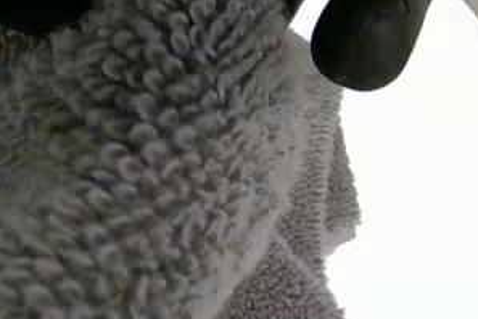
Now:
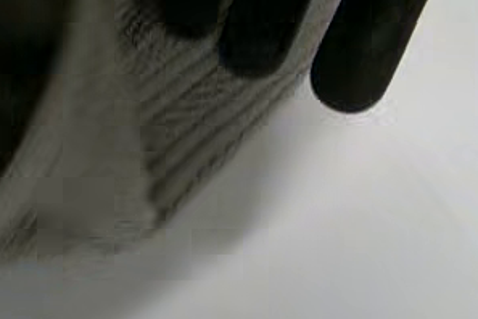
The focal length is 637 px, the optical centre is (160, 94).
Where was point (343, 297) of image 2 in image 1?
out of view
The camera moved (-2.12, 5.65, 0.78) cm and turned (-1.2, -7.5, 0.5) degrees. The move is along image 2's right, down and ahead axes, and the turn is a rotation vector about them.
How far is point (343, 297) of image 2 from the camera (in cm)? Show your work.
Same point in image 1: out of view, so can't triangulate
Estimated depth ≈ 16.7 cm
